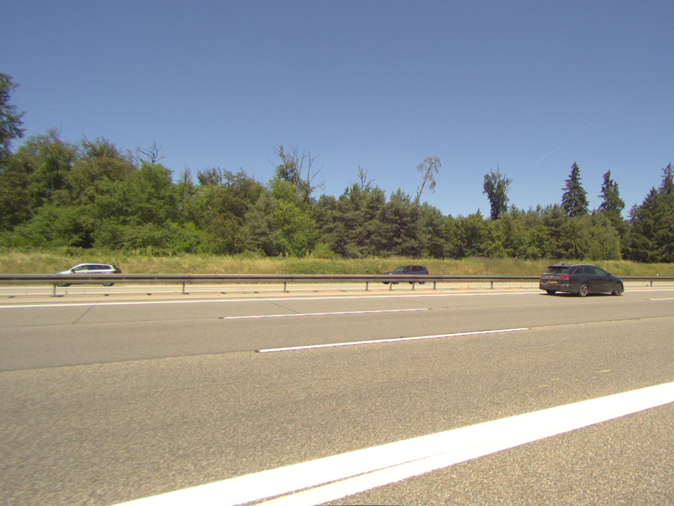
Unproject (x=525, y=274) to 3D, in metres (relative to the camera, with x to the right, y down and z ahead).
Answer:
(7.93, 0.86, 16.92)

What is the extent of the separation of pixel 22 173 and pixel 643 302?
3253 inches

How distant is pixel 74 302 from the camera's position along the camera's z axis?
38.4ft

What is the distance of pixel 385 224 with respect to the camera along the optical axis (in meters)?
64.0

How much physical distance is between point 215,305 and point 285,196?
210 feet

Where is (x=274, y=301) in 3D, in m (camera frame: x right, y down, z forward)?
(-1.86, 1.40, 12.71)

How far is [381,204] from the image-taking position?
63.6 meters

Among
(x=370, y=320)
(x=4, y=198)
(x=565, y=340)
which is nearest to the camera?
(x=565, y=340)

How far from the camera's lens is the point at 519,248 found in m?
76.3

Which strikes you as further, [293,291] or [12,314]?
[293,291]

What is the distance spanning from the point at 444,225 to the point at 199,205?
1822 inches

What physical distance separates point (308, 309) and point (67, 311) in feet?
18.2

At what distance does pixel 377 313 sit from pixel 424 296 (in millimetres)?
5000

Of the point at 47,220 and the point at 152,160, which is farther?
the point at 152,160

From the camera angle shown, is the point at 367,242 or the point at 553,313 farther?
the point at 367,242

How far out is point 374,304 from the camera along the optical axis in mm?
12356

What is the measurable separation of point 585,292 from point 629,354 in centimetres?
1361

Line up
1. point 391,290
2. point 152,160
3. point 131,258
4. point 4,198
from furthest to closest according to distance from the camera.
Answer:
1. point 152,160
2. point 4,198
3. point 131,258
4. point 391,290

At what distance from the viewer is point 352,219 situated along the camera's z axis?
69850mm

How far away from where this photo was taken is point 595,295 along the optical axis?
1645 centimetres

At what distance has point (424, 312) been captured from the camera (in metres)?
10.8

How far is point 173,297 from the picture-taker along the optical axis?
43.7 ft

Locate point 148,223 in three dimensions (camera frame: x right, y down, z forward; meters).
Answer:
(-24.98, -3.75, 57.16)
